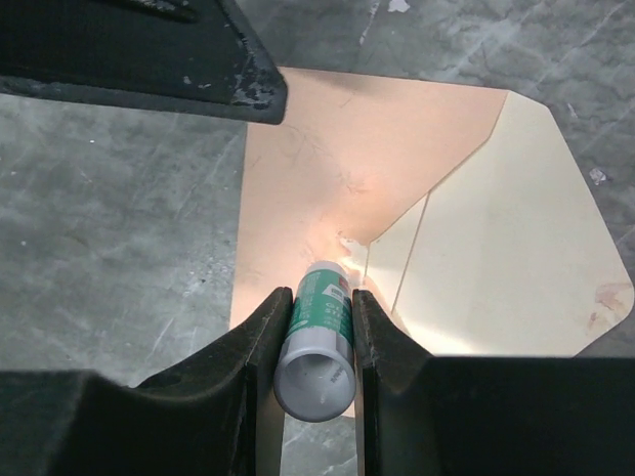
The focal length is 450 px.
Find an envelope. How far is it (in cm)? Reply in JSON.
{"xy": [414, 181], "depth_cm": 19.8}
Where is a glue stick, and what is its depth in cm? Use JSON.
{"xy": [313, 376], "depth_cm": 10.8}
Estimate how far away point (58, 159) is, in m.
0.219
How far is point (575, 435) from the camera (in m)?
0.031
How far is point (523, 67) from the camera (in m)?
0.187
